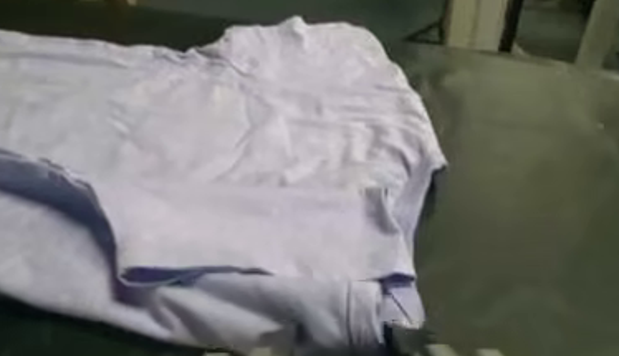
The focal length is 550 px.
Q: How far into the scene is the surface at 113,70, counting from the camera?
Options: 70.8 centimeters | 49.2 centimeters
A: 49.2 centimeters
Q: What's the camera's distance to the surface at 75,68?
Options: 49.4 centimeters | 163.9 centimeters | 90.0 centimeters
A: 49.4 centimeters
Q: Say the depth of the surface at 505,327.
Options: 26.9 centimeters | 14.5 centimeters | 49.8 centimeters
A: 26.9 centimeters
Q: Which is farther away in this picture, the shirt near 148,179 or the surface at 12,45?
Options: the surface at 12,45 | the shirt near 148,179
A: the surface at 12,45
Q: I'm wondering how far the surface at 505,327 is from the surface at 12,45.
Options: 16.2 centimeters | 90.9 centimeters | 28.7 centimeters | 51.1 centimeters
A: 51.1 centimeters
